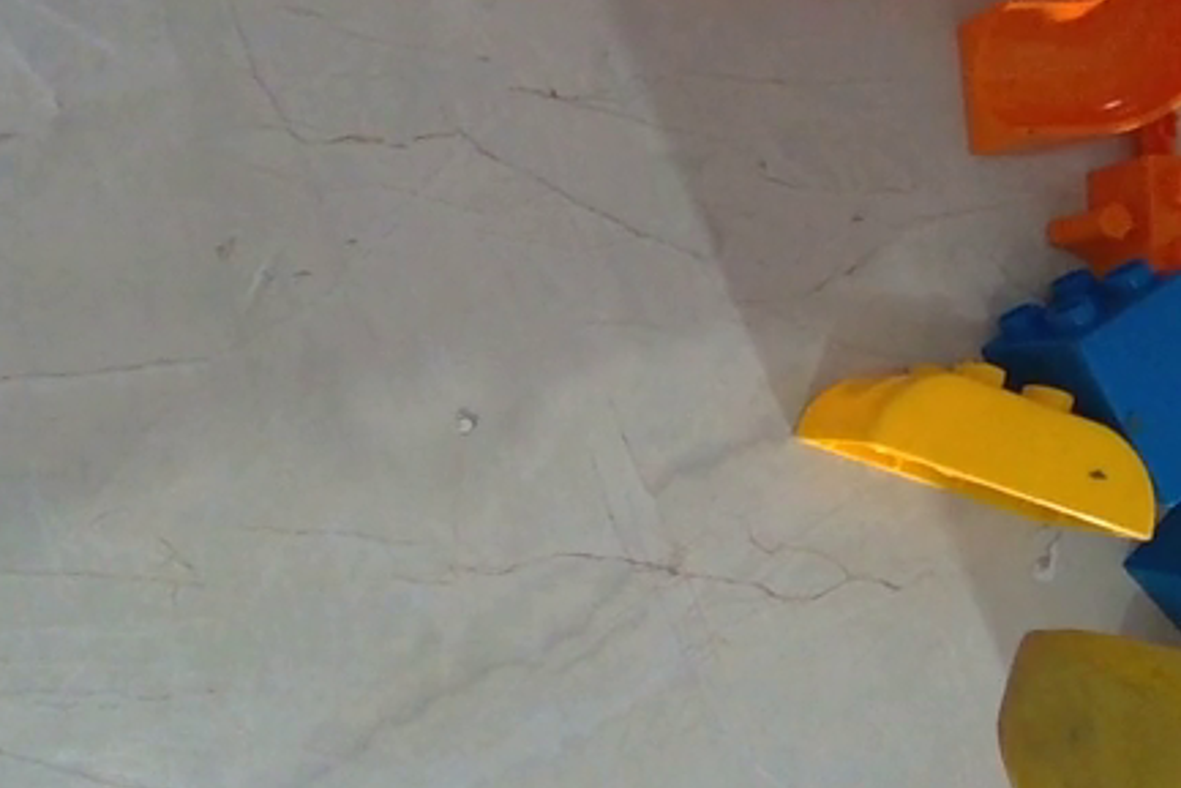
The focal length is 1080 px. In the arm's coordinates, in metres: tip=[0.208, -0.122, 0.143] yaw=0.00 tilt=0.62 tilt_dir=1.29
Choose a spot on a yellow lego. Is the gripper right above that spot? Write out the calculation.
Yellow lego: at (1002, 448)
Where the gripper would land: (338, 552)
Gap right in the picture: about 0.125 m
Gap up in the picture: about 0.020 m
Picture right, in the arm's axes = (cos(yaw), sin(yaw)) = (cos(0.00), sin(0.00)) = (1.000, 0.000)
Picture up, in the arm's axes = (-sin(yaw), cos(yaw)) = (0.000, 1.000)
Move = gap right * picture right + gap up * picture up = 0.125 * (1.000, 0.000) + 0.020 * (0.000, 1.000) = (0.125, 0.020) m
Goal = tip + move = (0.208, -0.122) + (0.125, 0.020) = (0.333, -0.102) m
Length of the move = sqrt(0.125^2 + 0.020^2) = 0.127 m
Lined up (within 0.02 m)? 0.127 >= 0.02, so no
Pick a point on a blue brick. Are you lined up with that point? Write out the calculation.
Blue brick: at (1146, 361)
Where the gripper would land: (338, 552)
Gap right in the picture: about 0.159 m
Gap up in the picture: about 0.037 m
Picture right, in the arm's axes = (cos(yaw), sin(yaw)) = (cos(0.00), sin(0.00)) = (1.000, 0.000)
Picture up, in the arm's axes = (-sin(yaw), cos(yaw)) = (0.000, 1.000)
Move = gap right * picture right + gap up * picture up = 0.159 * (1.000, 0.000) + 0.037 * (0.000, 1.000) = (0.159, 0.037) m
Goal = tip + move = (0.208, -0.122) + (0.159, 0.037) = (0.367, -0.085) m
Length of the move = sqrt(0.159^2 + 0.037^2) = 0.163 m
Lined up (within 0.02 m)? 0.163 >= 0.02, so no
